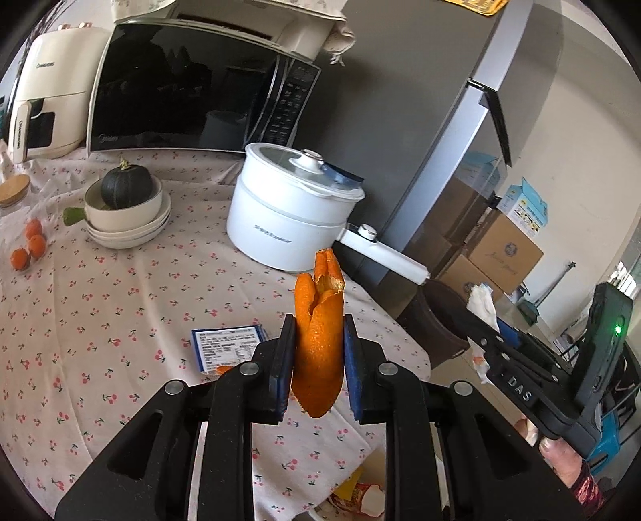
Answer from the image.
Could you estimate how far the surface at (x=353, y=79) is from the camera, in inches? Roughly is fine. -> Maybe 22 in.
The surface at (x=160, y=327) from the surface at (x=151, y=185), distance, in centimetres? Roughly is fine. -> approx 24 cm
